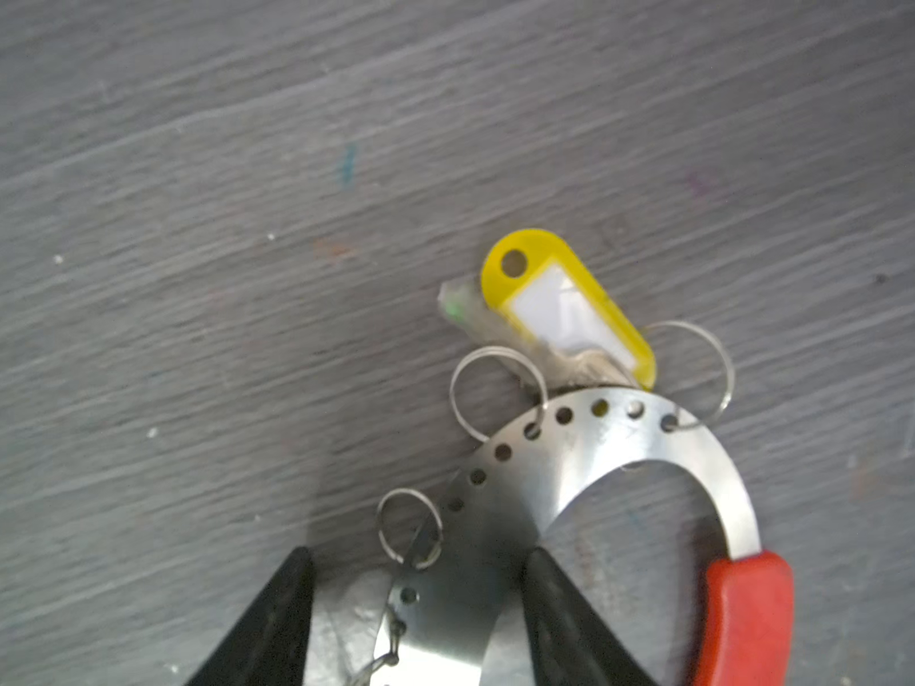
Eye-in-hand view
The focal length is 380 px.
How long is the yellow key tag physically? Round it. 5 cm or so.
Measure the width of the yellow key tag from the image. Round it. Around 2 cm, I'd say.
Give me the depth of the yellow key tag. Round it. Close to 9 cm.
